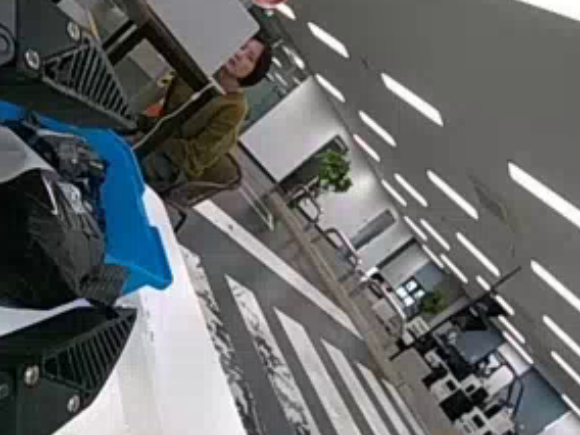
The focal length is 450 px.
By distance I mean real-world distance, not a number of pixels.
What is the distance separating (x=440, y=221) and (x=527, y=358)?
9.297 feet

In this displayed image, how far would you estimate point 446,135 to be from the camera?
554.5 centimetres

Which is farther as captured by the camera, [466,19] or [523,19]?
[466,19]

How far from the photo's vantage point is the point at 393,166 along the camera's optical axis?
7.74 metres

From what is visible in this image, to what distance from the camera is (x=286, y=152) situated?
296.98 inches

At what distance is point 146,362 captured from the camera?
0.49 metres

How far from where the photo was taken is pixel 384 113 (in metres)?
6.84

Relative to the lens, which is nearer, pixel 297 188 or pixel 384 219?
pixel 297 188

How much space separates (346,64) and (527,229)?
350.7 cm

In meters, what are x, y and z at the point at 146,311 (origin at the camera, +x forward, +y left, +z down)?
(0.564, 0.184, 0.120)

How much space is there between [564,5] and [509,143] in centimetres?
203.9

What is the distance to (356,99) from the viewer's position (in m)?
7.27

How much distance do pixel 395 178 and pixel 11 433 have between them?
26.776ft

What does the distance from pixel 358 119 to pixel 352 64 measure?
1270mm

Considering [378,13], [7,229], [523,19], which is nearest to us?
[7,229]

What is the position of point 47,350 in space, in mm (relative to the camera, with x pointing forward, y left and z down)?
(144, 79, 44)

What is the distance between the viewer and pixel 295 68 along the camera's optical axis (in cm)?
868.1

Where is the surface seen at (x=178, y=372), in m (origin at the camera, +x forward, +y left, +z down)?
(0.539, 0.136, 0.189)

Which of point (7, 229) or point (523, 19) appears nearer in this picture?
point (7, 229)

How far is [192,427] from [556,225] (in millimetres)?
5123

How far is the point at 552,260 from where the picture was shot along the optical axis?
5.43 metres

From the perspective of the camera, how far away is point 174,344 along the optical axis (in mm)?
576

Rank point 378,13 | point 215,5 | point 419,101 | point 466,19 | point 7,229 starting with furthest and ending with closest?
point 419,101 > point 378,13 > point 466,19 > point 215,5 > point 7,229
